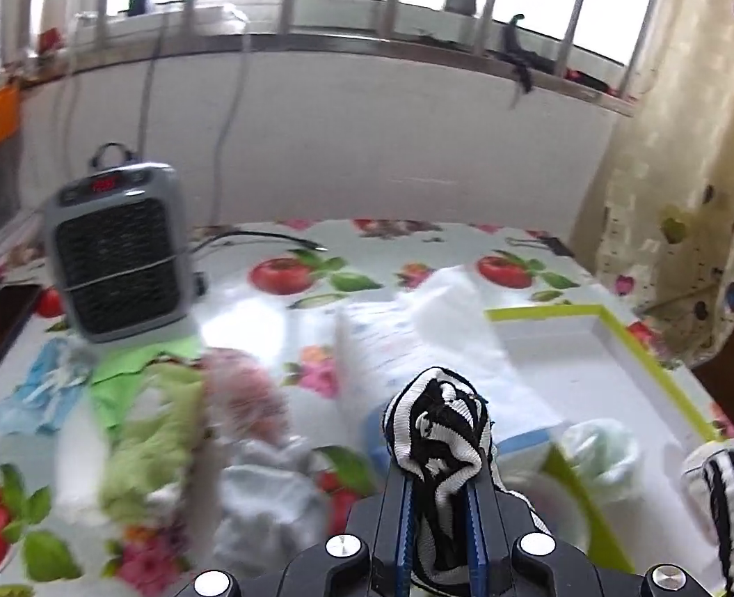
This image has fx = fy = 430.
- sensor-to-point x=317, y=584 distance (centimeters): 6
- point x=360, y=475 depth from viewpoint (centimeters): 24
- point x=374, y=282 camera distance (centimeters): 42
